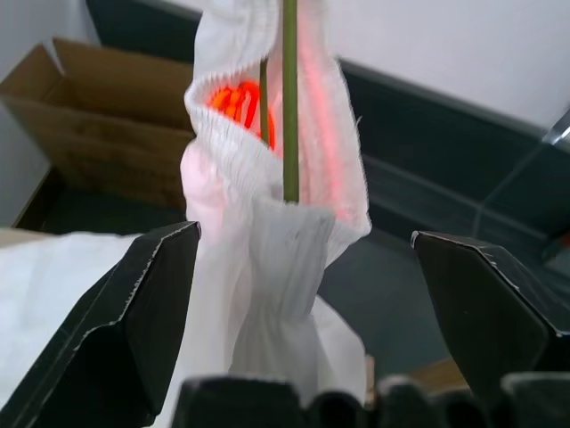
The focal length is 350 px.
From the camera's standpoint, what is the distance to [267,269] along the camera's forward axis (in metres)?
0.099

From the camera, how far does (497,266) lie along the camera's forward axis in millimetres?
72

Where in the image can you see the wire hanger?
(289, 97)

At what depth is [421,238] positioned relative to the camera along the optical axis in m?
0.101

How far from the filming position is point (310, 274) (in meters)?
0.096

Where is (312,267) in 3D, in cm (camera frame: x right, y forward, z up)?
(0.8, 9.6, -1.5)

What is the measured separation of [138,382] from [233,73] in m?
0.114

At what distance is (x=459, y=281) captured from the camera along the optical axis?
8.2 cm

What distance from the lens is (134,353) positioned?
0.198 ft

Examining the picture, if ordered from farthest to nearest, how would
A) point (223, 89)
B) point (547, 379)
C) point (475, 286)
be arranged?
point (223, 89) > point (475, 286) > point (547, 379)

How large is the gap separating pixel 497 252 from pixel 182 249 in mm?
72

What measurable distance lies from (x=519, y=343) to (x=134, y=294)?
0.069 metres

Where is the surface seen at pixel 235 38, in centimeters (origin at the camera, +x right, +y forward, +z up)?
(-1.8, 14.1, 6.9)

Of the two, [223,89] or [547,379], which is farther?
[223,89]

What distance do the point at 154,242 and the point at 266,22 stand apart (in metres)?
0.102

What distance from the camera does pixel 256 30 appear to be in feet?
0.452

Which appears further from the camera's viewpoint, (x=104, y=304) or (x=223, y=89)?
(x=223, y=89)

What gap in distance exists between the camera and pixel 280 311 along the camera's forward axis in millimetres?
100
